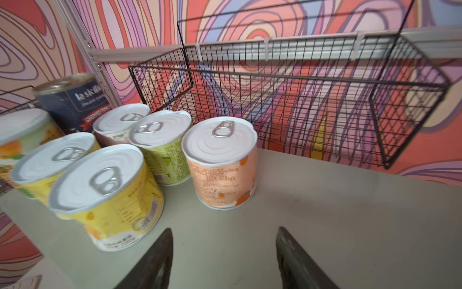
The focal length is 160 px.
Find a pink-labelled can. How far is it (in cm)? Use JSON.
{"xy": [219, 145], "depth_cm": 15.6}
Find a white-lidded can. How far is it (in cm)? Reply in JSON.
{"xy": [157, 133], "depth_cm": 18.8}
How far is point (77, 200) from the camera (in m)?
0.127
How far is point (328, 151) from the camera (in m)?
0.387
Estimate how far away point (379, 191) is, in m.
0.163
